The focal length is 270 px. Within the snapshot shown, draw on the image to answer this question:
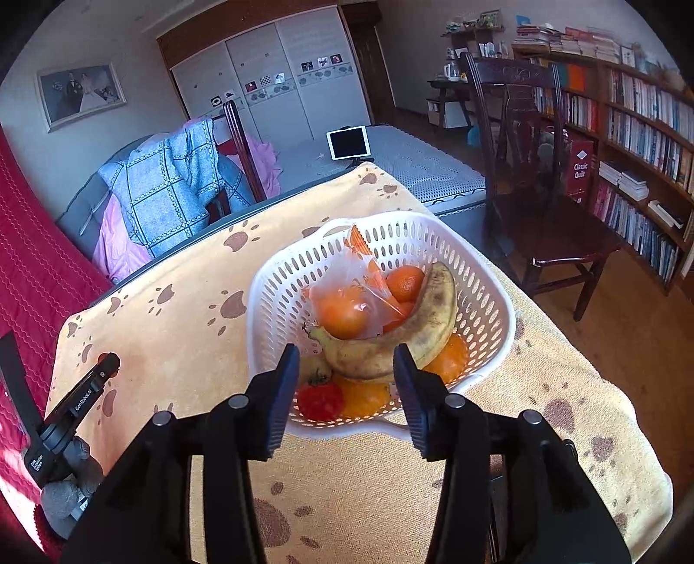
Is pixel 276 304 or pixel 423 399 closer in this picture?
pixel 423 399

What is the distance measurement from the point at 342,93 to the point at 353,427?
3816mm

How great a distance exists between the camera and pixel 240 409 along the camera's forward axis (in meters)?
0.074

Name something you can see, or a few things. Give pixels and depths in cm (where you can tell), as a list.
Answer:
- dark red box (581, 169)
- banana (390, 343)
- white basket (278, 277): 22.7 cm

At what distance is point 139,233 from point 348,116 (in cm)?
340.3

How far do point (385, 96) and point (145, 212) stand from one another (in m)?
5.338

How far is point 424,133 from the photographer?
2.872m

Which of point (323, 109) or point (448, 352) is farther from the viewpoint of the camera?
point (323, 109)

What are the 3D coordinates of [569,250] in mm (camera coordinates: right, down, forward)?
(660, -102, 569)

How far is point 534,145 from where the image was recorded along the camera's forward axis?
703 millimetres

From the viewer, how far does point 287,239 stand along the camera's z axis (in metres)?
0.371

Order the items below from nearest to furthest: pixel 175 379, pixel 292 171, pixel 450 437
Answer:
1. pixel 450 437
2. pixel 175 379
3. pixel 292 171

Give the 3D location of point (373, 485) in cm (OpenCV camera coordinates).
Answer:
(2.0, 13.8, 14.5)

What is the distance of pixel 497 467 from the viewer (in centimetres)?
12.5

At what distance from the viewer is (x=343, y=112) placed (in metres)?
3.067

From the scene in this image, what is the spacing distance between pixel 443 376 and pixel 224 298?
271 millimetres

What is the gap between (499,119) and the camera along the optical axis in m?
1.919

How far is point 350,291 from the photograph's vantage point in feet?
0.601
